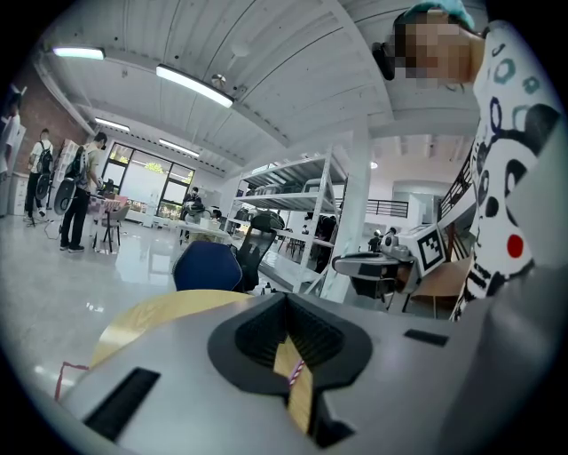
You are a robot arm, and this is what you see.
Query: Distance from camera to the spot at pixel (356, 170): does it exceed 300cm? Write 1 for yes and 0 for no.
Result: 0
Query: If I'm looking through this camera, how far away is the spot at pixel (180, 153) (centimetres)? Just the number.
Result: 397.0
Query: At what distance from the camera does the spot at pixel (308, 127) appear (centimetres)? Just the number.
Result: 214.0
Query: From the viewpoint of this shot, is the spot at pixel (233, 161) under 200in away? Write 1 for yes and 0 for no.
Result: 1
